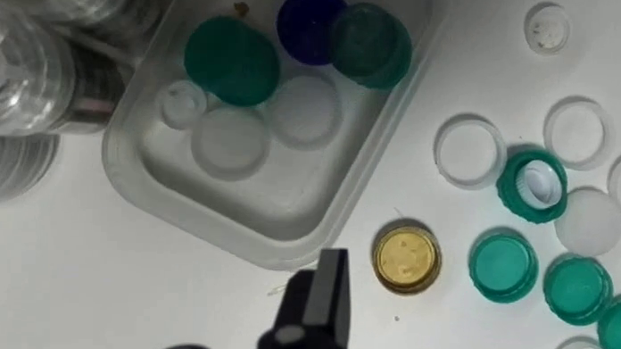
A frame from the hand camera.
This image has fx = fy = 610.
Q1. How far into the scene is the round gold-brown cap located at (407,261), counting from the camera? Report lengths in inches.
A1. roughly 14 inches

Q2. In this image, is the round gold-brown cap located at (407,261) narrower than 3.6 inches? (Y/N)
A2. Y

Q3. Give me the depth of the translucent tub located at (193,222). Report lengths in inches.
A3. roughly 13 inches

